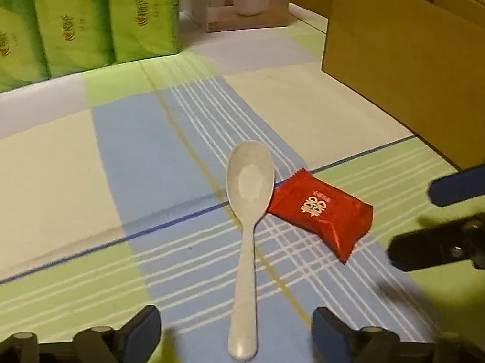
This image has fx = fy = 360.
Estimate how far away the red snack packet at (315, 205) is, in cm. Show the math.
Actual span ≈ 6.2 cm
Edges: (283, 183), (361, 237)
Span in the image = √((361 - 283)² + (237 - 183)²) = 95 px
Distance from the camera = focal length · actual span / span in the image = 360 · 6.2 / 95 = 23.5 cm
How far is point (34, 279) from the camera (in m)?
0.184
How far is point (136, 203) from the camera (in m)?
0.228
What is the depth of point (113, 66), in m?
0.367
